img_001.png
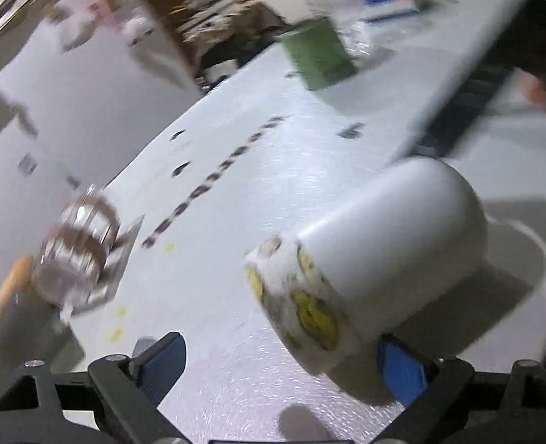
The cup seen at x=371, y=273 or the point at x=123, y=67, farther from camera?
The point at x=123, y=67
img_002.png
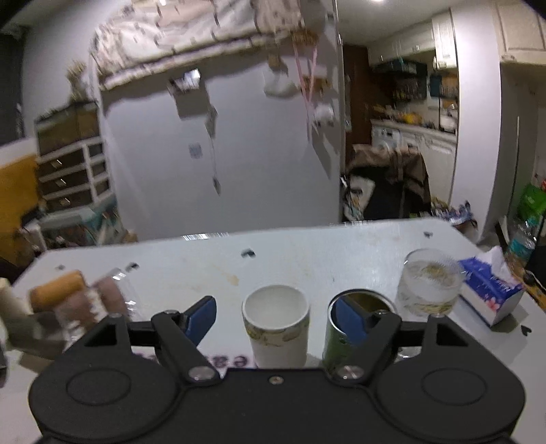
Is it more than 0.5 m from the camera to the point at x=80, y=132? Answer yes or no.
Yes
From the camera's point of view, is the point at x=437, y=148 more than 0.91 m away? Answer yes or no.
Yes
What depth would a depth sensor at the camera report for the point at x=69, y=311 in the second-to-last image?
0.367 m
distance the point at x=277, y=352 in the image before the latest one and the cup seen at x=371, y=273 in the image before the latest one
0.087 m
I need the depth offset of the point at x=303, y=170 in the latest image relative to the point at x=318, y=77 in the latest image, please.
0.210 m
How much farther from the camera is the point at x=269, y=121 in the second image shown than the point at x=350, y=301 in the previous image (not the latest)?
0.890 m
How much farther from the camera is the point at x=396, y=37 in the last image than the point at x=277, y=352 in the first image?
1.642 m
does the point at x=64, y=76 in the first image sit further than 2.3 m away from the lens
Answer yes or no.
No
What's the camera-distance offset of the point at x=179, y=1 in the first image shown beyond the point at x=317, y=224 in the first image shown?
2.946 m
